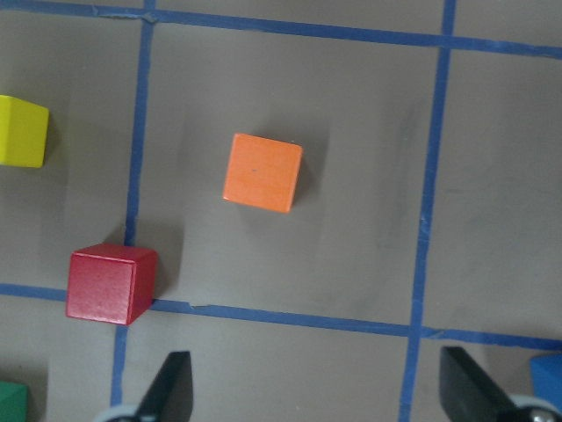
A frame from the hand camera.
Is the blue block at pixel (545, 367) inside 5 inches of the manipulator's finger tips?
no
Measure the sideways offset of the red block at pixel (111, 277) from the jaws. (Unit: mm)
My estimate is 137 millimeters left.
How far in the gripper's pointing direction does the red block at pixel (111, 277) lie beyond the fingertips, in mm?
137 millimeters from the fingertips.
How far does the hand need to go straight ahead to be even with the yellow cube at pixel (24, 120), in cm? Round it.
About 16 centimeters.
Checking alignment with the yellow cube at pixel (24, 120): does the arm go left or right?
Hmm, left.
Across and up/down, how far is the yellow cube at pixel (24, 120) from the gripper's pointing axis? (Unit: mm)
Go 209 millimeters left and 109 millimeters up.
